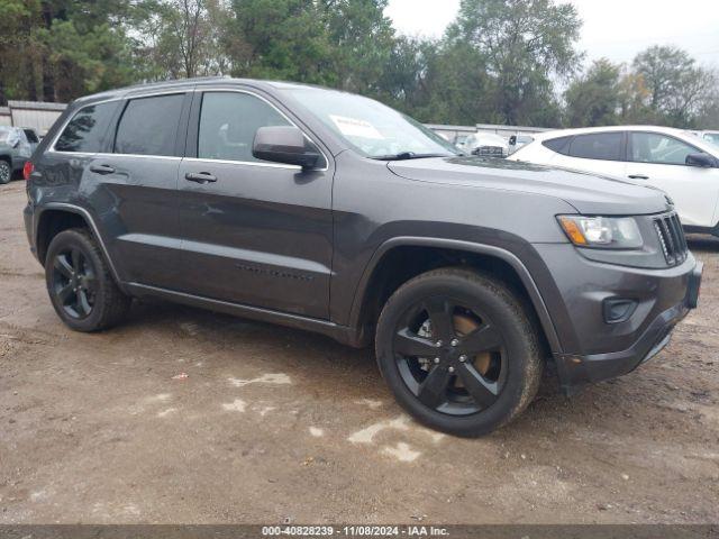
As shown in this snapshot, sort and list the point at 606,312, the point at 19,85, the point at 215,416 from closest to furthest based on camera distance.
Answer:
the point at 606,312 < the point at 215,416 < the point at 19,85

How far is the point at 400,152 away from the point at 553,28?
5050cm

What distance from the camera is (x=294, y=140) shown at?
3258mm

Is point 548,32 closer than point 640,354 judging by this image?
No

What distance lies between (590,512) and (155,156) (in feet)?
10.7

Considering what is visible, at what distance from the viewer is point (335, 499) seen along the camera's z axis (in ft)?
8.65

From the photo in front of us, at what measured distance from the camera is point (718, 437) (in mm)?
3172

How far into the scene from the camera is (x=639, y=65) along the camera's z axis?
55125 millimetres

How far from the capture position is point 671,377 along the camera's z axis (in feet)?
12.9

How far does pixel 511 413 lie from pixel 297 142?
1.72 meters

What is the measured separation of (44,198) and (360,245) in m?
2.82

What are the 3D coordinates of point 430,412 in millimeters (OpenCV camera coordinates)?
(362, 727, 3189)

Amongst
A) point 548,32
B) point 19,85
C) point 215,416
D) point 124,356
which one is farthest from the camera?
point 548,32

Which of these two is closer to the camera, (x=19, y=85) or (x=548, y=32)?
(x=19, y=85)

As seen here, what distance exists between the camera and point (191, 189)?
12.6ft

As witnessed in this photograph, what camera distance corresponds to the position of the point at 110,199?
4289 millimetres

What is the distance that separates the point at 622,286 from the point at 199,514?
2.02 m

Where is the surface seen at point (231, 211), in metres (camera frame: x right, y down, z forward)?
(-0.75, -0.34, 3.68)

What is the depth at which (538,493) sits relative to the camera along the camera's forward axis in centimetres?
269

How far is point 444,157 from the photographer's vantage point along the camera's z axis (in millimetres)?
3721

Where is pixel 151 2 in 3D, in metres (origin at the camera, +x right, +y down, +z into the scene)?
(-9.22, -11.81, 27.83)

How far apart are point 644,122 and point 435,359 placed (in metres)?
50.3

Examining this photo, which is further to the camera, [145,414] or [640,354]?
[145,414]
